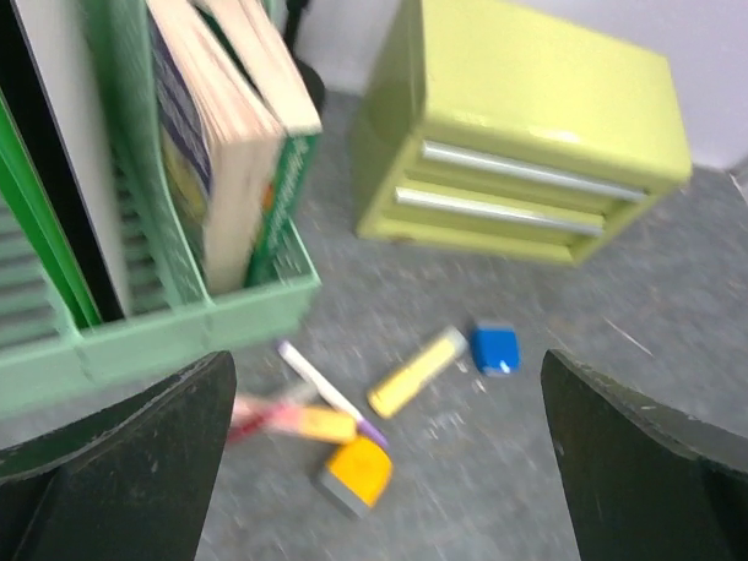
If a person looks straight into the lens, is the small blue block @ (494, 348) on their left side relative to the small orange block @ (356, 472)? Yes
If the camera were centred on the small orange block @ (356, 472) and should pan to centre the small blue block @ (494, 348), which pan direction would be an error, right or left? Left
